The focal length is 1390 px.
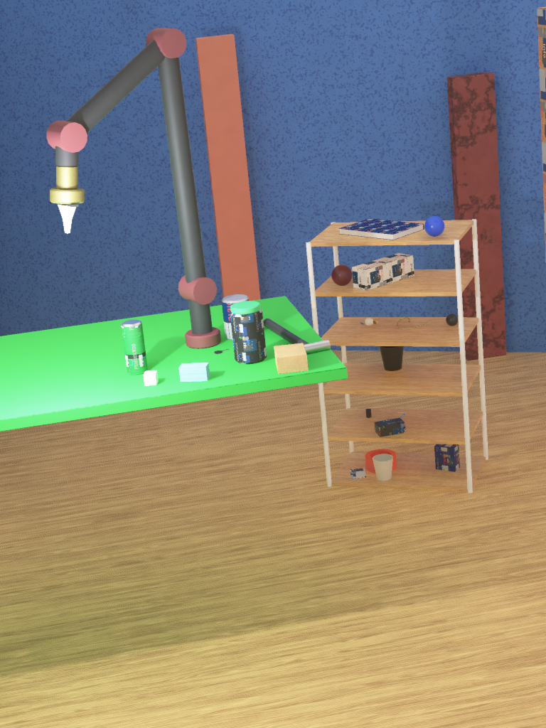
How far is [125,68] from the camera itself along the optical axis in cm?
343.8

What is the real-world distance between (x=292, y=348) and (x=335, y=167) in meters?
2.824

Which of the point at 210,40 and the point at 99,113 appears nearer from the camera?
the point at 99,113

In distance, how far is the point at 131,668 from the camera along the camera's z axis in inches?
150.98

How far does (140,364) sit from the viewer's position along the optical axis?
11.551 ft

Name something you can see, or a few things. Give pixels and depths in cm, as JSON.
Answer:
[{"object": "hammer", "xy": [296, 339], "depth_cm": 361.4}, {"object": "jar", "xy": [248, 332], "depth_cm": 349.7}]

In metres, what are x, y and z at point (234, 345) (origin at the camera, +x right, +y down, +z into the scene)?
(-0.096, -0.046, 3.530)

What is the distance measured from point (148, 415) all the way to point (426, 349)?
4.395 feet

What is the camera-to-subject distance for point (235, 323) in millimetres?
3502

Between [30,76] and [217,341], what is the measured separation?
3.229 meters

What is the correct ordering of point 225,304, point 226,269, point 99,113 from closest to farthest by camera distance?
point 99,113
point 225,304
point 226,269

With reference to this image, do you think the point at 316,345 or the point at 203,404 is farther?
the point at 203,404

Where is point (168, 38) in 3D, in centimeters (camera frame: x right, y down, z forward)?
(-25.8, -80.8, 345.0)

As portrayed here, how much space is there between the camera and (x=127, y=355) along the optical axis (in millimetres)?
3517

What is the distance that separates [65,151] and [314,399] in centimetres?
262.5

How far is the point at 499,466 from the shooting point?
195.17 inches

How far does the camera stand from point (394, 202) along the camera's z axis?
6135mm

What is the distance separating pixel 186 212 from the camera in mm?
3599
